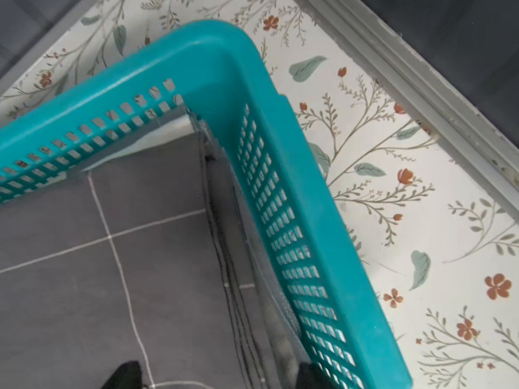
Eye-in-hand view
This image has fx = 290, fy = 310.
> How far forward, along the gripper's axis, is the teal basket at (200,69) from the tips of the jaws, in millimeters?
125 mm.
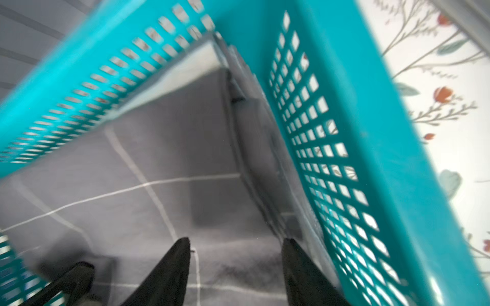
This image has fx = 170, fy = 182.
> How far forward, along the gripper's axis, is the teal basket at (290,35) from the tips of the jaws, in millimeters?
34 mm.
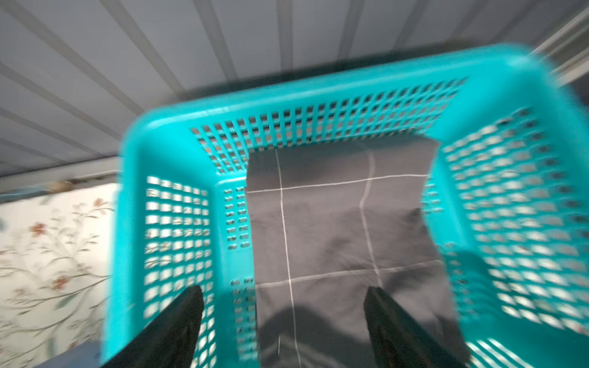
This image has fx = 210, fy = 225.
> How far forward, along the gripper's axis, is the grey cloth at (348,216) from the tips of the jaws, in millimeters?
109 mm.
